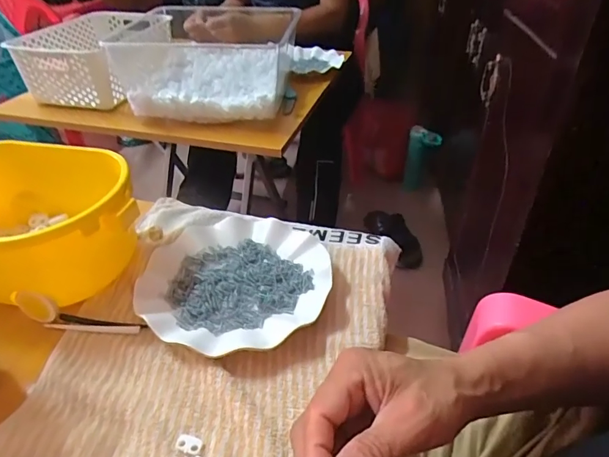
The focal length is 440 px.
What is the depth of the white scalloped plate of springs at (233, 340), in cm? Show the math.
Opposite edges: (134, 286), (332, 286)
Physical span ≈ 19.8 cm
Span in pixels = 332 - 134 = 198 px
Distance = focal length · physical span / span in pixels = 440 · 19.8 / 198 = 44.0 cm
